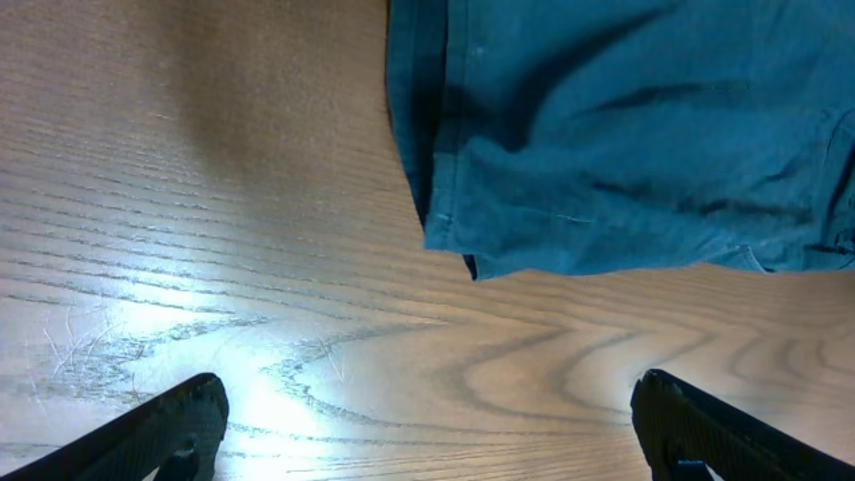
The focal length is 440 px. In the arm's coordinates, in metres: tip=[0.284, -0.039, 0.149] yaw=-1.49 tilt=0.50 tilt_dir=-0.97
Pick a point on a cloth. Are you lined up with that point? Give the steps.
Cloth: at (624, 128)
Where the gripper would land: (302, 244)
Error right in the image ≈ 0.213 m
Error up in the image ≈ 0.066 m
Image right, in the arm's axes = (cos(yaw), sin(yaw)) = (cos(-1.49), sin(-1.49)) = (0.081, -0.997)
Image up, in the arm's axes = (-sin(yaw), cos(yaw)) = (0.997, 0.081)
Move = error right × image right + error up × image up = 0.213 × (0.081, -0.997) + 0.066 × (0.997, 0.081) = (0.083, -0.207) m
New position = tip + move = (0.284, -0.039) + (0.083, -0.207) = (0.367, -0.246) m
Length of the move = √(0.083² + (-0.207)²) = 0.223 m
Lined up (within 0.02 m)? 0.223 ≥ 0.02, so no
